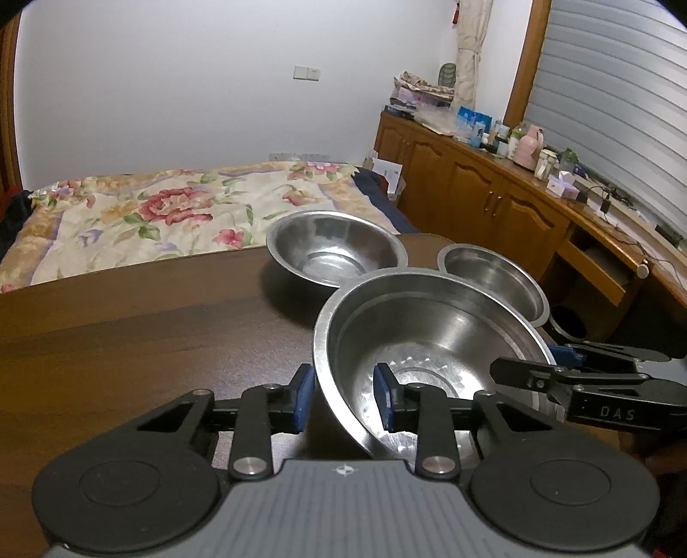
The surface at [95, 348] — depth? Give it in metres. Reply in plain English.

The surface at [95, 348] appears at a camera distance of 0.195 m.

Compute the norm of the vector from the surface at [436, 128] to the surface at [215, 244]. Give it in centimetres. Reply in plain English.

The Euclidean distance from the surface at [436, 128] to the surface at [215, 244] measures 137.8 cm.

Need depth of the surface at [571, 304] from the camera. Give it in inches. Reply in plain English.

Seen from the camera, the surface at [571, 304] lies at a depth of 50.7 in.

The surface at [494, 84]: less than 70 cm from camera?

nope

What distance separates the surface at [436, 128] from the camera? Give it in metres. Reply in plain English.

Measured from the camera, the surface at [436, 128] is 1.546 m away.

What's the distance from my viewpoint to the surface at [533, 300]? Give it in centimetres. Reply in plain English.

The z-distance from the camera to the surface at [533, 300] is 30.2 cm.

